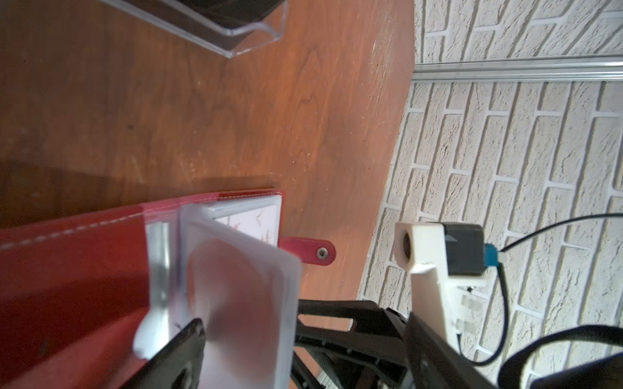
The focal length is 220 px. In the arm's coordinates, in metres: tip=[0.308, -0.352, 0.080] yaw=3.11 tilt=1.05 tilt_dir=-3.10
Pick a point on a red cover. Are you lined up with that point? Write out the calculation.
Red cover: pixel (74, 274)
Where the gripper would land if lowered vertically: (202, 274)
Offset right in the image ≈ -0.046 m
Offset up in the image ≈ 0.037 m
Image right, in the arm's axes = (cos(yaw), sin(yaw)) = (cos(3.11), sin(3.11)) = (-1.000, 0.032)
Image up, in the arm's axes = (-sin(yaw), cos(yaw)) = (-0.032, -1.000)
Move = offset right × image right + offset up × image up = -0.046 × (-1.000, 0.032) + 0.037 × (-0.032, -1.000) = (0.045, -0.038) m
Goal = tip + move = (0.308, -0.352) + (0.045, -0.038) = (0.353, -0.390) m
Length of the move = √(0.045² + (-0.038)²) = 0.059 m
Lined up (within 0.02 m)? 0.059 ≥ 0.02, so no
